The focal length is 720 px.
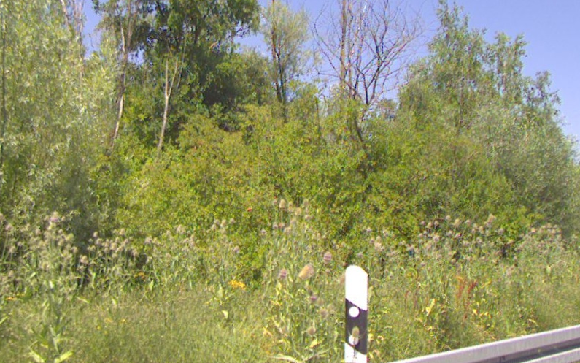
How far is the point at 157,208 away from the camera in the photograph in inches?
566

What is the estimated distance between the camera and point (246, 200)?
16.4m

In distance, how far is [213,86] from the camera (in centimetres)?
2348

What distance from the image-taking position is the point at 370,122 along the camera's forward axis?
24575mm

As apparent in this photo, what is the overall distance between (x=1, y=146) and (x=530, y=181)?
19.6m

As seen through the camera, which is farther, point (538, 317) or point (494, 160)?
point (494, 160)

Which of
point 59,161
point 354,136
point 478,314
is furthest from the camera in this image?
point 354,136

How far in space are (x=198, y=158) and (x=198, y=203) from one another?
3.04 ft

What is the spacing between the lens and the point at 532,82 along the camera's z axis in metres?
33.9

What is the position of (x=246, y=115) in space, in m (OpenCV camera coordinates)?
(-1.17, -1.66, 18.99)

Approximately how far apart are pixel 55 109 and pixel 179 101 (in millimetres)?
10893

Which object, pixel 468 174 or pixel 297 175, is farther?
pixel 468 174

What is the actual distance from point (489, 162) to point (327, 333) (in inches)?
776

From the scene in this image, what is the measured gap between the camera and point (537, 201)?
2610 centimetres

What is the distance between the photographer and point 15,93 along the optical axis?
9944mm

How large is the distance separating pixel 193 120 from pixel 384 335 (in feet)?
42.1

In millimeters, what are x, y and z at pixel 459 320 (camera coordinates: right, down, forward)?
(1843, 1487, 8344)

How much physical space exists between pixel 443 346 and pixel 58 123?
6.03 m

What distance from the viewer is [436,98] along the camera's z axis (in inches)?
1329

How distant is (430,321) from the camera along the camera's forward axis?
7962 millimetres

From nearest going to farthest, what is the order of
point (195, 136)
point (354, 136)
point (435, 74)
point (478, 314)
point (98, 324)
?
point (98, 324), point (478, 314), point (195, 136), point (354, 136), point (435, 74)

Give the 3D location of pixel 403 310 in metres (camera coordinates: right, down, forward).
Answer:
(1.22, 1.37, 8.22)

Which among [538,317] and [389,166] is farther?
[389,166]
